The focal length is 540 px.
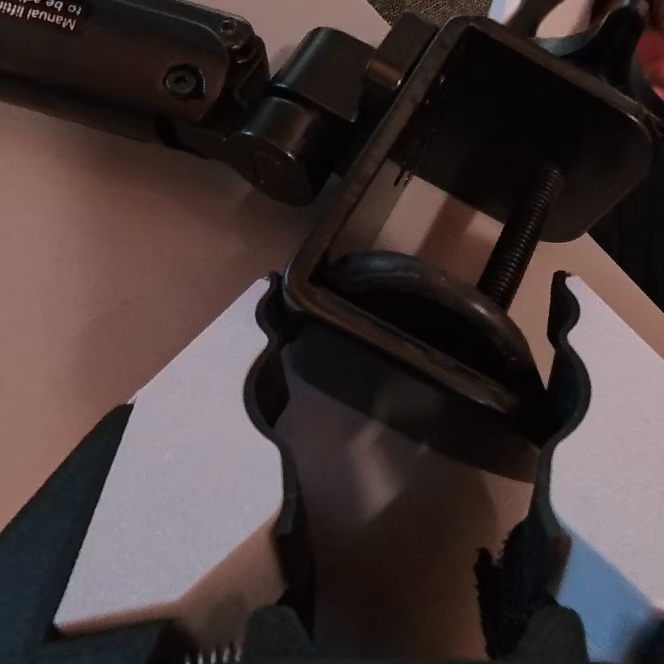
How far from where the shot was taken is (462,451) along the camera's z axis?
0.137 metres

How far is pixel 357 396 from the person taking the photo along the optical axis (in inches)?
5.41

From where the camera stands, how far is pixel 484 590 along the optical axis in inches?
5.53

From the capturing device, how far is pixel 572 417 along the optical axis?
90mm

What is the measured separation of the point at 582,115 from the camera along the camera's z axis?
0.119 m

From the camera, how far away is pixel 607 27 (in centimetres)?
12.9

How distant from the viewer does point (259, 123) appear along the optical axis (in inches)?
5.12

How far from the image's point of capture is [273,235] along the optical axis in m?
0.165

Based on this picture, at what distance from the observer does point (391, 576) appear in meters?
0.141
